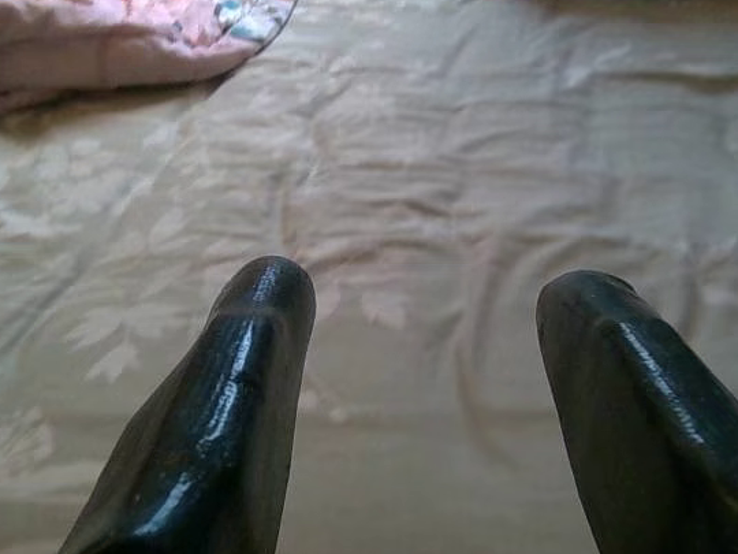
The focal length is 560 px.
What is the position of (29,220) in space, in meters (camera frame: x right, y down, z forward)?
(-0.281, -0.046, 0.456)

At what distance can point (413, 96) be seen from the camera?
1.982 feet

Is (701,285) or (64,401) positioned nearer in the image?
(64,401)

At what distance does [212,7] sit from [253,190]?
0.411 m

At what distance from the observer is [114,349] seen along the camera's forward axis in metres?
0.361

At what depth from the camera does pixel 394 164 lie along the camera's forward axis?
509 millimetres

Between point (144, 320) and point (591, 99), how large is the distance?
0.506 meters

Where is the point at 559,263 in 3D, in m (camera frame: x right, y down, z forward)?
(0.142, -0.010, 0.405)

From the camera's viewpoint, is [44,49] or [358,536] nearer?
[358,536]

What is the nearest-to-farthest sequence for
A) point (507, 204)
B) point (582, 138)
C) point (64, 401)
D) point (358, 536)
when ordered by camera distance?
point (358, 536) → point (64, 401) → point (507, 204) → point (582, 138)

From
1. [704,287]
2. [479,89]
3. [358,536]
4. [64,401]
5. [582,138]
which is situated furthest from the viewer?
[479,89]

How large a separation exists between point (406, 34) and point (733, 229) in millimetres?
479

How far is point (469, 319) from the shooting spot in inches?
14.56

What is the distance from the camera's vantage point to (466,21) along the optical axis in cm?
75.0

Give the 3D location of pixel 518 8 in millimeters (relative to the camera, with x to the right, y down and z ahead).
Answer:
(216, -389, 774)

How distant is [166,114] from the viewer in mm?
582

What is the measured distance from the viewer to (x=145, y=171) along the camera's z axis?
1.666ft

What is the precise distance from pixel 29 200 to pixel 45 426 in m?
0.240

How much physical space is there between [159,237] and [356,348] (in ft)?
0.645

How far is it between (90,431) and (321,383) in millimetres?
134

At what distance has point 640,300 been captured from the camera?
84 millimetres

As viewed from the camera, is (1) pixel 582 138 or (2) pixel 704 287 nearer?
(2) pixel 704 287

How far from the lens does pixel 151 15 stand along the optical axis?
729 millimetres
